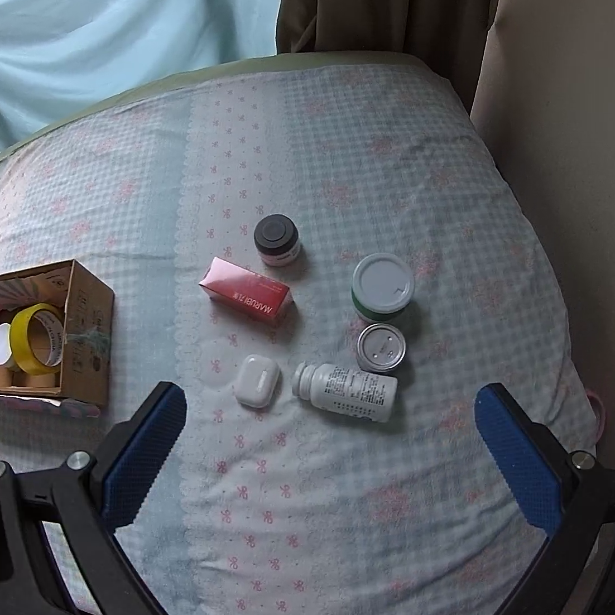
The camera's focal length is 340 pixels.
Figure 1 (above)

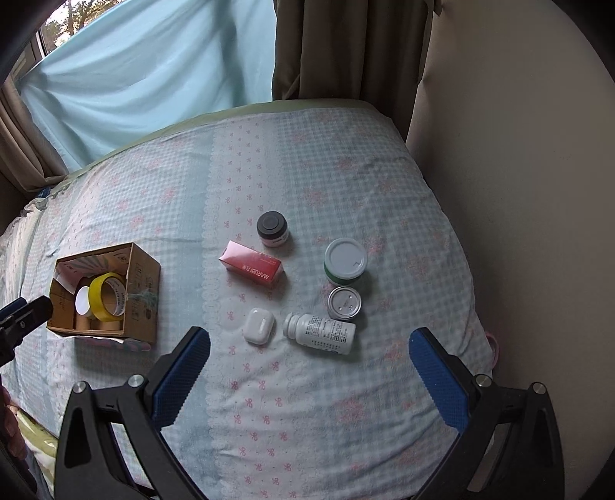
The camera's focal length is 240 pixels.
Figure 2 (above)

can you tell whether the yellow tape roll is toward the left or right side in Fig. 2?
left
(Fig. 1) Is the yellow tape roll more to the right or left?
left
